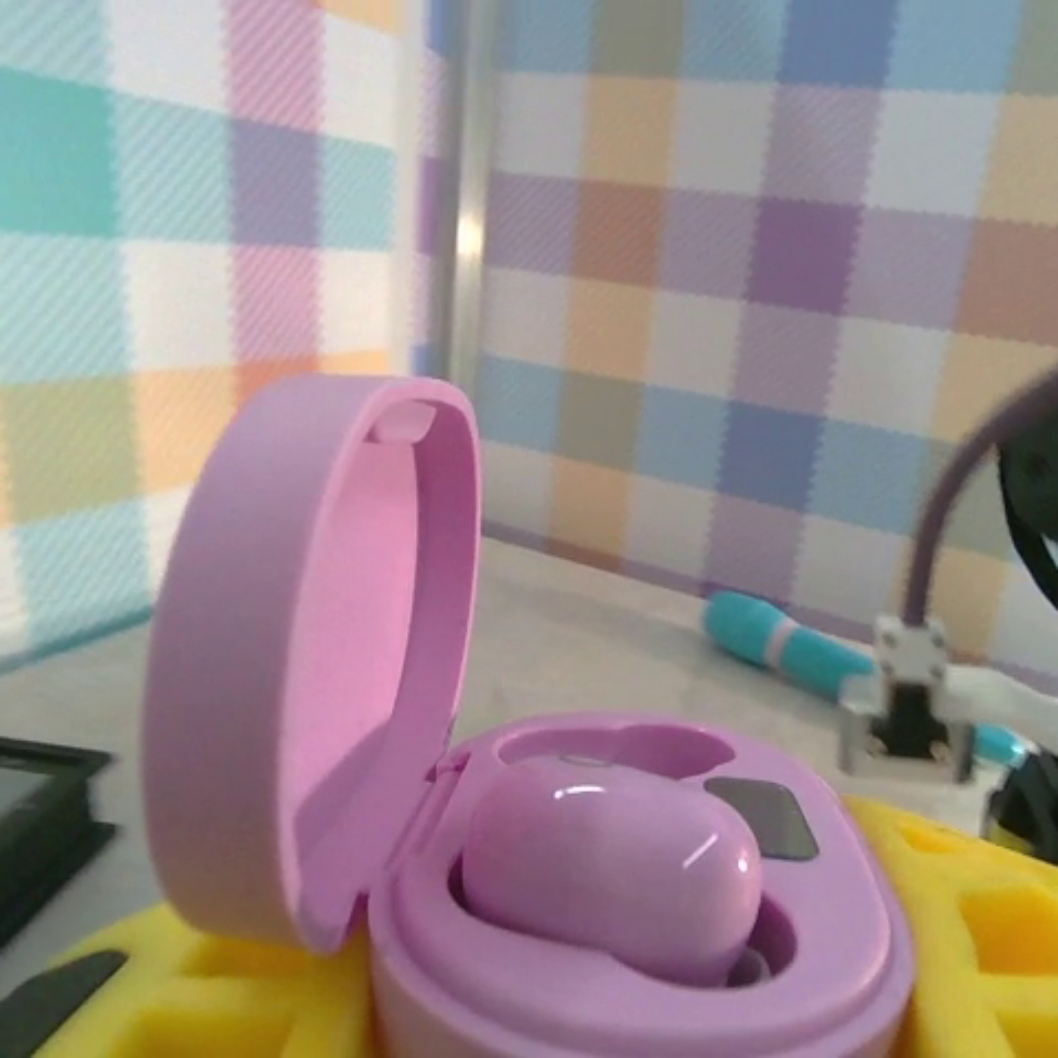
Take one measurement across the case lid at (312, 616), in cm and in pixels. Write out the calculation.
True span ≈ 3.8 cm
Endpoints: (259, 936), (352, 378)
Apparent span = √((352 − 259)² + (936 − 378)²) = 566 px
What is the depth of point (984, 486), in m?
0.714
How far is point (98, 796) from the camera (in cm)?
42.5
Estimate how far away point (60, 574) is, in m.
0.572
